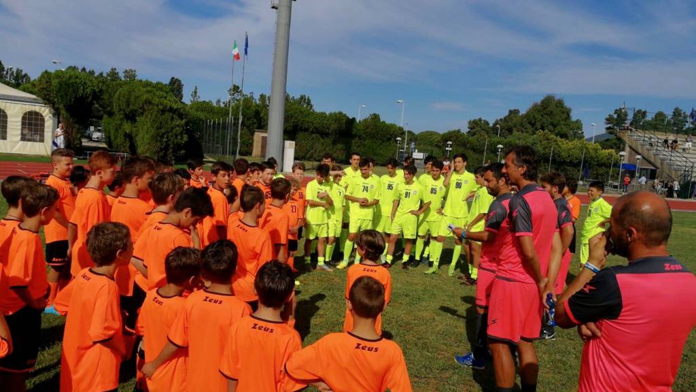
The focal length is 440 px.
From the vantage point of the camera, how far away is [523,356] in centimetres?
383

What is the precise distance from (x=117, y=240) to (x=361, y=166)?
20.5ft

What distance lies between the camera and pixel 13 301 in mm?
3352

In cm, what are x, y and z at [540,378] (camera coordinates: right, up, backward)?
(216, -205, -494)

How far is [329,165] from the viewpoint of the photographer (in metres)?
8.96

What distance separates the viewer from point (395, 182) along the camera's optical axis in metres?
9.16

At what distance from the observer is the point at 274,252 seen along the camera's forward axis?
17.7 ft

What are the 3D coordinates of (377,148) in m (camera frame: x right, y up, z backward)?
(3.15, 5.10, -46.72)

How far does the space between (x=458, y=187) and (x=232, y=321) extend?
6.80 m

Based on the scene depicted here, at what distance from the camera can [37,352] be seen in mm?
3396

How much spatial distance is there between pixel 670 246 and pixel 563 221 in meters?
11.5

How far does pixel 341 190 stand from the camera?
872cm

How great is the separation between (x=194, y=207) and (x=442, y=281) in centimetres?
596

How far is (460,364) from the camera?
5082mm

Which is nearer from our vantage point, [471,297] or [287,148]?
[471,297]

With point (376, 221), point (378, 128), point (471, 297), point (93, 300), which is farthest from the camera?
point (378, 128)

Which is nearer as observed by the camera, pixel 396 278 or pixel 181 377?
pixel 181 377

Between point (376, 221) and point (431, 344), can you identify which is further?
point (376, 221)

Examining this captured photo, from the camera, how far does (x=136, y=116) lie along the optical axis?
90.8 feet

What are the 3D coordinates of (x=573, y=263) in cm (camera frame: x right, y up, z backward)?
(568, -169, -1108)

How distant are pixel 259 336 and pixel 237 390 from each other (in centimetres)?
39

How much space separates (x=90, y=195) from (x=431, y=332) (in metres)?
4.52

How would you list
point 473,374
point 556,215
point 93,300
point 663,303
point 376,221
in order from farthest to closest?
point 376,221 > point 473,374 > point 556,215 > point 93,300 > point 663,303
